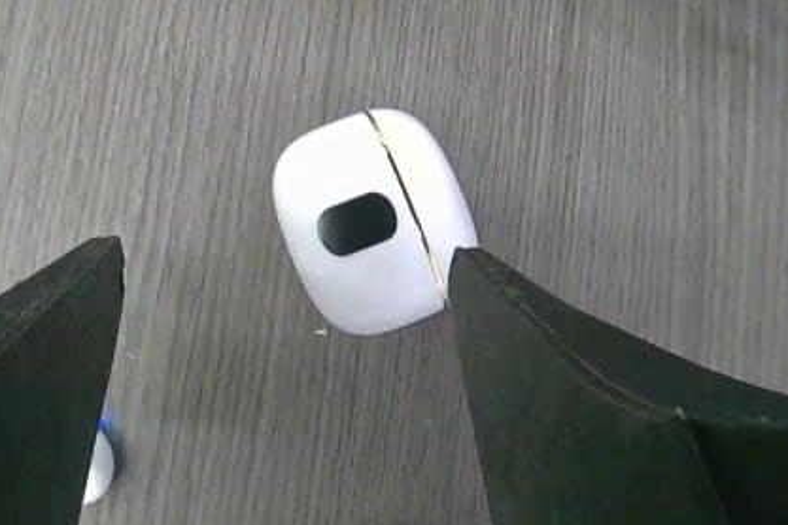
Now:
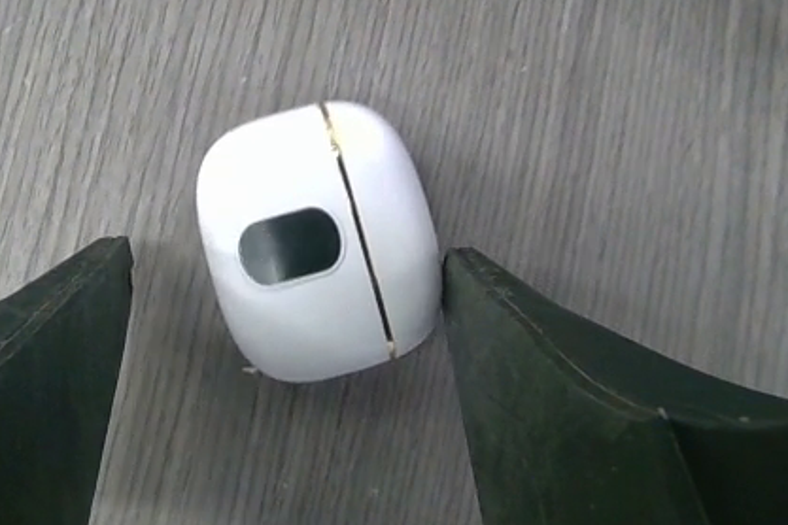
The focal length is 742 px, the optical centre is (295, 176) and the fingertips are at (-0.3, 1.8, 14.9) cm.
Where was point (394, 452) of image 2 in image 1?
[442, 389]
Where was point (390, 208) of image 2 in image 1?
[433, 190]
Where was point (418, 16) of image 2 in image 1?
[433, 36]
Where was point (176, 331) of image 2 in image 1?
[257, 304]
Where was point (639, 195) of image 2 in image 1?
[620, 168]
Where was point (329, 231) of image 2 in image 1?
[388, 210]
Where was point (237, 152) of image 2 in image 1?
[307, 153]
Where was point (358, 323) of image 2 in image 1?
[411, 284]
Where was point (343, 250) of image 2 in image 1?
[399, 225]
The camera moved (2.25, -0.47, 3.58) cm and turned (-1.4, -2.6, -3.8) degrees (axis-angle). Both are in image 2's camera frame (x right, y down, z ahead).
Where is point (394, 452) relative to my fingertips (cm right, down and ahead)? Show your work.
In image 1: (442, 389)
Lens distortion: small
Without the rotation = (442, 389) rotated by (1.4, 2.6, 3.8) degrees = (462, 382)
Parallax in y = 382 - 452 = -70 px
Pixels from centre = 382 - 176 = 206 px
Depth = (focal length · move down - pixels from centre · move ahead) / parallax = (742 · (-0.47) - 206 · 3.58) / (-70) = (-348.74 - 737.48) / (-70) = -1086.22 / (-70) = 15.5 cm
Right of the camera = (x - centre x) · depth / focal length = (394 - 295) · 15.5 / 742 = 2.1 cm
Down from the camera = (y - centre y) · depth / focal length = (452 - 176) · 15.5 / 742 = 5.8 cm
Offset = (right, down, depth) - fingertips = (2.1, 5.8, 15.5) - (-0.3, 1.8, 14.9) = (2.4, 4.0, 0.6) cm
If I closed now, would that point be between the fingertips? no
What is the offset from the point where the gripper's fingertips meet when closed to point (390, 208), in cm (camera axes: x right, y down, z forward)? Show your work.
In image 1: (433, 190)
Lens distortion: small
Without the rotation = (433, 190) rotated by (1.4, 2.6, 3.8) degrees = (467, 182)
Parallax in x = 467 - 390 = 77 px
Pixels from centre = 467 - 295 = 172 px
Depth = (focal length · move right - pixels from centre · move ahead) / parallax = (742 · 2.25 - 172 · 3.58) / 77 = (1669.5 - 615.76) / 77 = 1053.74 / 77 = 13.7 cm
Right of the camera = (x - centre x) · depth / focal length = (390 - 295) · 13.7 / 742 = 1.8 cm
Down from the camera = (y - centre y) · depth / focal length = (208 - 176) · 13.7 / 742 = 0.6 cm
Offset = (right, down, depth) - fingertips = (1.8, 0.6, 13.7) - (-0.3, 1.8, 14.9) = (2.1, -1.2, -1.2) cm
If I closed now, would that point be between the fingertips? no
